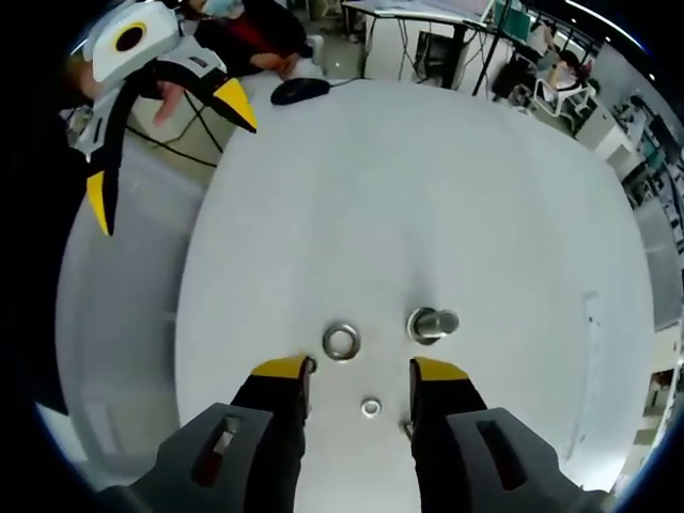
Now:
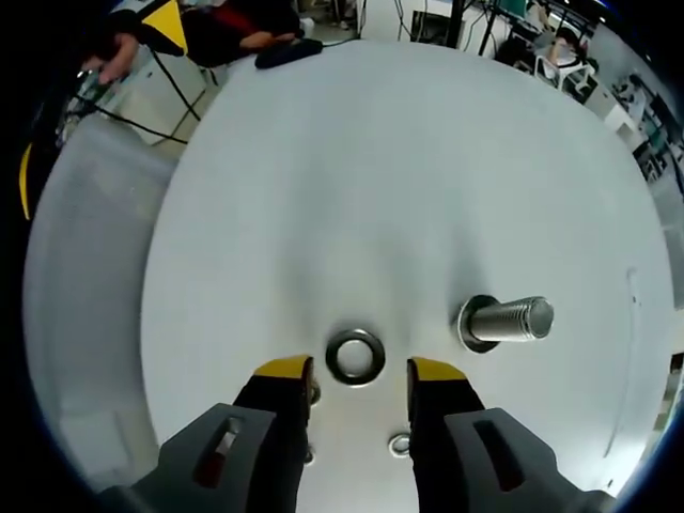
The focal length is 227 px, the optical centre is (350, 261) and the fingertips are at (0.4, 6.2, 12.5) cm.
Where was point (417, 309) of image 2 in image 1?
[383, 313]
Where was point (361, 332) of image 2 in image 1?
[346, 327]
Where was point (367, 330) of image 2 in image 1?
[350, 326]
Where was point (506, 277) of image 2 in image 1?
[451, 295]
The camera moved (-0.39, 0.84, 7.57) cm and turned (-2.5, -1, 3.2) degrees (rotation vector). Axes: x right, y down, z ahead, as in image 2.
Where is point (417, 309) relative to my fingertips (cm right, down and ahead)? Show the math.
Match in image 1: (383, 313)
Lens distortion: small
Without the rotation = (383, 313) rotated by (2.5, 1, -3.2) degrees = (389, 301)
Parallax in x = 389 - 417 = -28 px
Pixels from centre = 389 - 350 = 39 px
Depth = (focal length · move right - pixels from centre · move ahead) / parallax = (227 · (-0.39) - 39 · 7.57) / (-28) = (-88.53 - 295.23) / (-28) = -383.76 / (-28) = 13.7 cm
Right of the camera ≈ 4.2 cm
Down from the camera ≈ 3.0 cm
Offset = (right, down, depth) - fingertips = (4.2, 3.0, 13.7) - (0.4, 6.2, 12.5) = (3.8, -3.2, 1.2) cm
Would the fingertips close on that exact spot? no
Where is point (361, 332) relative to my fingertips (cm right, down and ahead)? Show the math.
Match in image 1: (346, 327)
Lens distortion: small
Without the rotation = (346, 327) rotated by (2.5, 1, -3.2) degrees = (353, 316)
Parallax in y = 316 - 332 = -16 px
Pixels from centre = 316 - 261 = 55 px
Depth = (focal length · move down - pixels from centre · move ahead) / parallax = (227 · 0.84 - 55 · 7.57) / (-16) = (190.68 - 416.35) / (-16) = -225.67 / (-16) = 14.1 cm
Right of the camera ≈ 0.7 cm
Down from the camera ≈ 4.6 cm
Offset = (right, down, depth) - fingertips = (0.7, 4.6, 14.1) - (0.4, 6.2, 12.5) = (0.3, -1.6, 1.6) cm
Would the fingertips close on that exact spot? no
